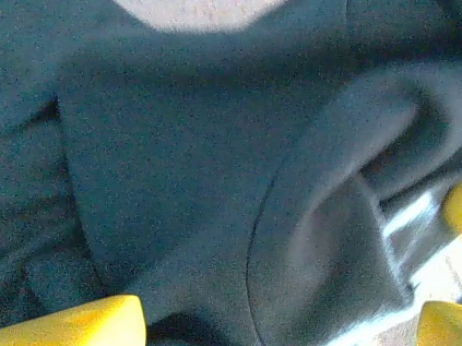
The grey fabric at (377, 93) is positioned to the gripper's right.
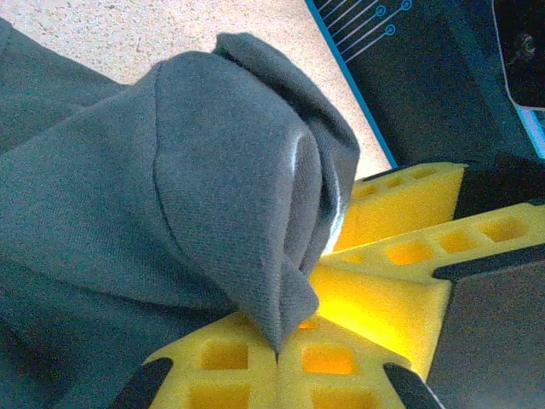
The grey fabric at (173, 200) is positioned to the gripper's left.
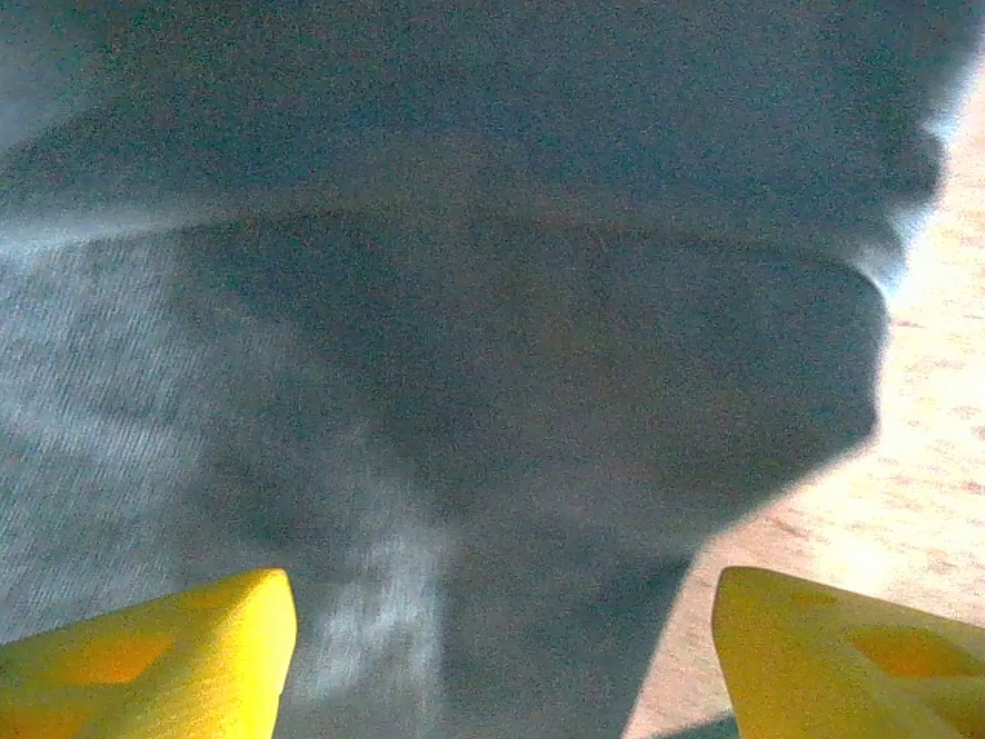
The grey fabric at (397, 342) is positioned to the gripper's left.
